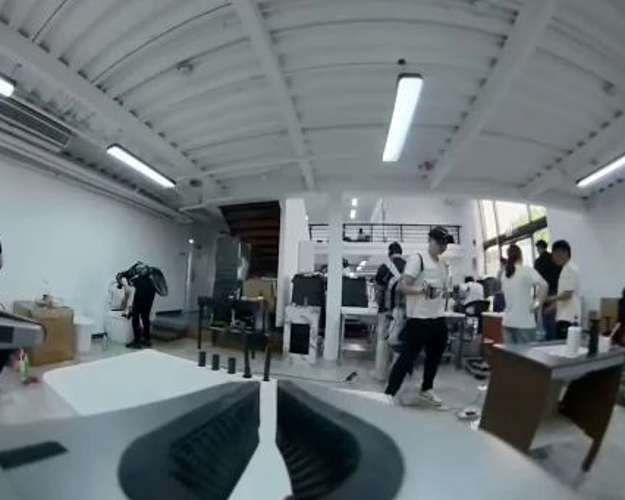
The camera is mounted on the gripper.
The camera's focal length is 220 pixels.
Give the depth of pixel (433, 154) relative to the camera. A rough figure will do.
9 feet
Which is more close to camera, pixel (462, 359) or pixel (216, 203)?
pixel (462, 359)
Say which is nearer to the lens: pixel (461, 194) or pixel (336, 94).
pixel (336, 94)
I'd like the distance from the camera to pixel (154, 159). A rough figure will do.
8 feet
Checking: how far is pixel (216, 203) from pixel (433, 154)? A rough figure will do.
11 feet
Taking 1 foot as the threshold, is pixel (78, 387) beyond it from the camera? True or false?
true
